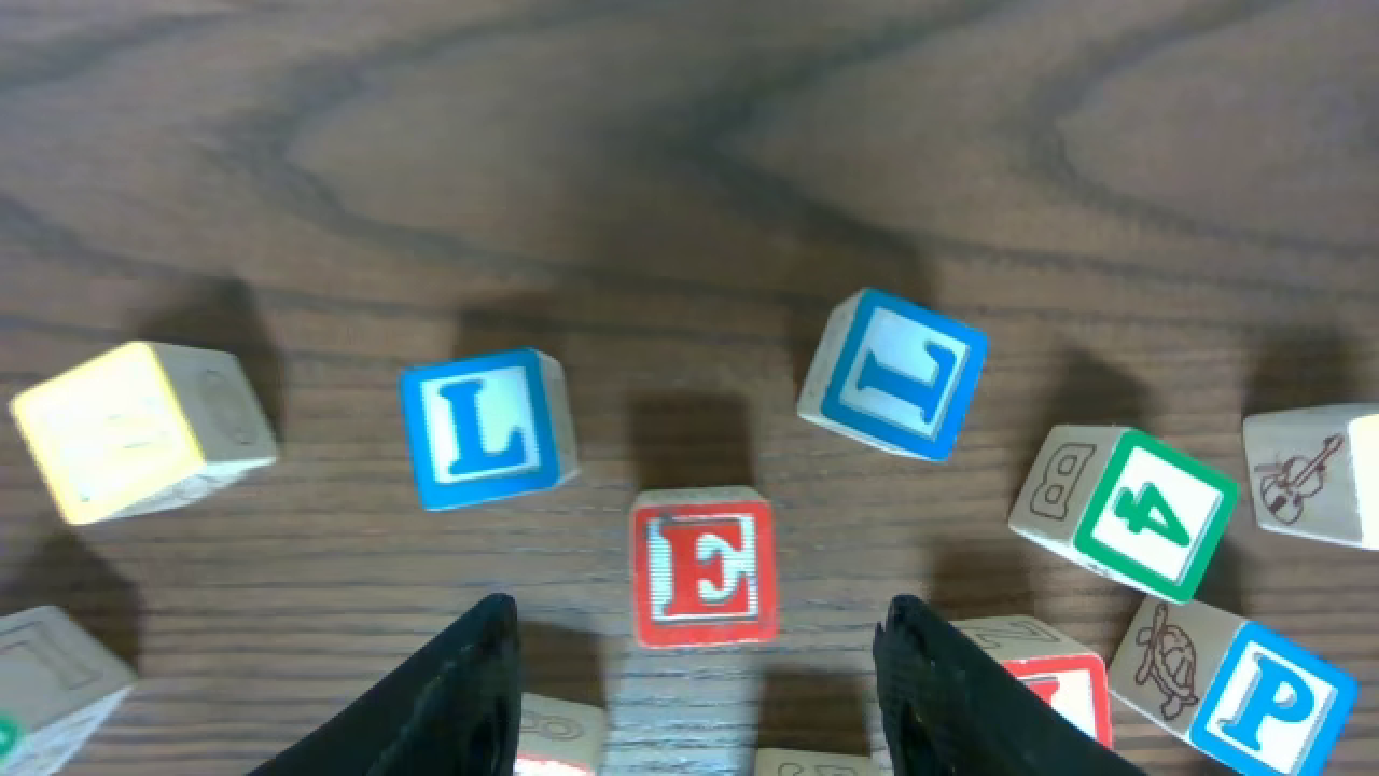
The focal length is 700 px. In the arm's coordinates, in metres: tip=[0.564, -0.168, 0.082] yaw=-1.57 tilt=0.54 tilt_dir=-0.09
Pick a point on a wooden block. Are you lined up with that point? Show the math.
Wooden block: pixel (1123, 505)
Going straight down, the gripper lands at: (676, 568)
Offset right in the picture ≈ 0.097 m
Offset up in the picture ≈ 0.014 m
Picture right, in the arm's axes = (cos(yaw), sin(yaw)) = (cos(-1.57), sin(-1.57)) = (0.001, -1.000)
Picture up, in the arm's axes = (-sin(yaw), cos(yaw)) = (1.000, 0.001)
Move = offset right × picture right + offset up × picture up = 0.097 × (0.001, -1.000) + 0.014 × (1.000, 0.001) = (0.014, -0.097) m
New position = tip + move = (0.564, -0.168) + (0.014, -0.097) = (0.578, -0.265) m
Length of the move = √(0.014² + (-0.097)²) = 0.098 m
Lined up (within 0.02 m)? 0.098 ≥ 0.02, so no
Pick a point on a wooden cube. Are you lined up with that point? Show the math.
Wooden cube: pixel (65, 680)
Going straight down, the gripper lands at: (676, 568)
Offset right in the picture ≈ -0.137 m
Offset up in the picture ≈ -0.029 m
Picture right, in the arm's axes = (cos(yaw), sin(yaw)) = (cos(-1.57), sin(-1.57)) = (0.001, -1.000)
Picture up, in the arm's axes = (-sin(yaw), cos(yaw)) = (1.000, 0.001)
Move = offset right × picture right + offset up × picture up = -0.137 × (0.001, -1.000) + (-0.029) × (1.000, 0.001) = (-0.029, 0.137) m
New position = tip + move = (0.564, -0.168) + (-0.029, 0.137) = (0.535, -0.031) m
Length of the move = √((-0.029)² + 0.137²) = 0.140 m
Lined up (within 0.02 m)? 0.140 ≥ 0.02, so no
